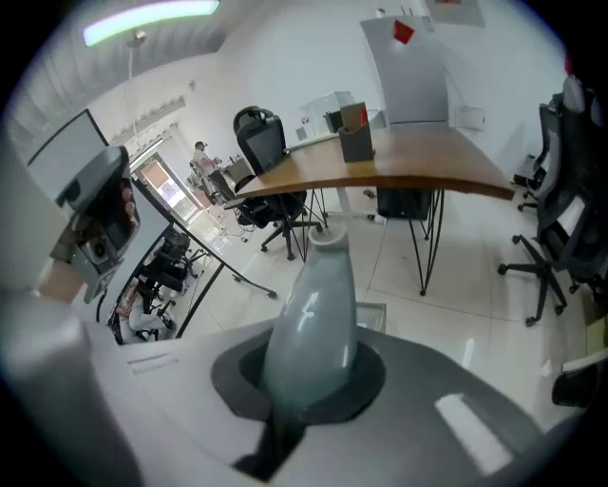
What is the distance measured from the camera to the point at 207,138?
2.611 meters

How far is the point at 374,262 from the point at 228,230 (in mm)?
2191

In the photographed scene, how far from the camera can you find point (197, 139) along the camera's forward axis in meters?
2.761

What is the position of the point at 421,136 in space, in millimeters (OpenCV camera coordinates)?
(444, -413, 384)

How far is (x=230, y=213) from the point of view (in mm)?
2709

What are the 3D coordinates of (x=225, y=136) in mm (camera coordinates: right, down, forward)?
(-1722, -2291, 2405)

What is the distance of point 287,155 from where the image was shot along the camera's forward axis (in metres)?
0.860

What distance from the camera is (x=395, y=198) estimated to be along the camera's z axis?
99.7 centimetres

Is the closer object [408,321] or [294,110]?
[408,321]

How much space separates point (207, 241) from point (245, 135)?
7.539 ft

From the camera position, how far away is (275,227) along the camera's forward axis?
1.717m

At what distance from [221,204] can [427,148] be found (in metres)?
4.176

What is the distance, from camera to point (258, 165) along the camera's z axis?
760mm

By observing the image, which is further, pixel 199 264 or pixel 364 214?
pixel 199 264

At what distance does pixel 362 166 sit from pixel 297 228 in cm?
118.2

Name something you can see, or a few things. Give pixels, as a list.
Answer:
- pan [377, 315]

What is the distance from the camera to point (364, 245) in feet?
3.567

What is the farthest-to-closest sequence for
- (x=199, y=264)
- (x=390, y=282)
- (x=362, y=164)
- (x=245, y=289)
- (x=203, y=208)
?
(x=203, y=208) → (x=199, y=264) → (x=245, y=289) → (x=390, y=282) → (x=362, y=164)
